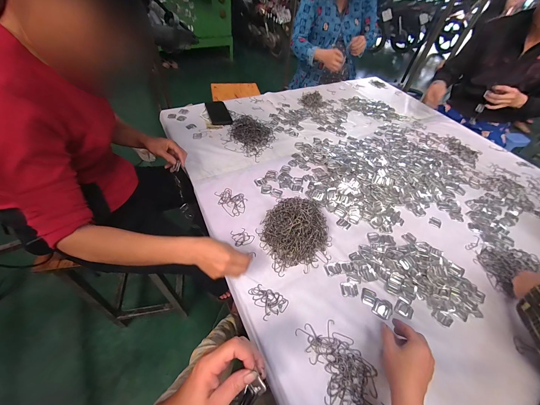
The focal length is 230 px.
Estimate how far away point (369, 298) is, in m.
0.511
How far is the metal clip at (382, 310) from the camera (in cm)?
49.7
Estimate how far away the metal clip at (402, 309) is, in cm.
50.1
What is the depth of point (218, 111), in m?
0.948
